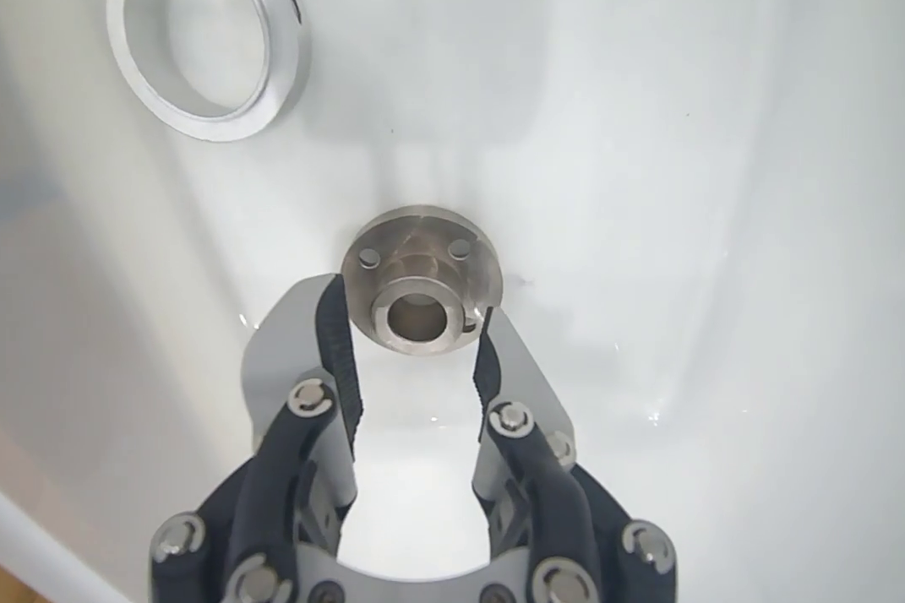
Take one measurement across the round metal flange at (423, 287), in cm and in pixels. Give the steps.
Actual size ~ 4.8 cm
Edge pixels: (409, 207), (436, 353)
Size in pixels = sqrt((436 - 409)**2 + (353 - 207)**2) = 148 px
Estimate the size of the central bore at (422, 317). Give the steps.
Actual size ~ 1.8 cm
Edge pixels: (388, 317), (446, 317)
Size in pixels = 446 - 388 = 58 px
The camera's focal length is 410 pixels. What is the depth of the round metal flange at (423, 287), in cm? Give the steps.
Depth = focal length * actual size / size in pixels = 410 * 4.8 / 148 = 13.3 cm
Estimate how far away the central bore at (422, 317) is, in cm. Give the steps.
Depth = focal length * actual size / size in pixels = 410 * 1.8 / 58 = 12.7 cm
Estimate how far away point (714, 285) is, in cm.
13.8
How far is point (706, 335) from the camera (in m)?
0.150
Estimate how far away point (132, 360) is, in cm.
16.2
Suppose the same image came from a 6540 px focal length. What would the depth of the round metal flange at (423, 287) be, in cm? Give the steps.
Depth = focal length * actual size / size in pixels = 6540 * 4.8 / 148 = 212.1 cm
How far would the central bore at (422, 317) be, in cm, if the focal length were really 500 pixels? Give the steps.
Depth = focal length * actual size / size in pixels = 500 * 1.8 / 58 = 15.5 cm
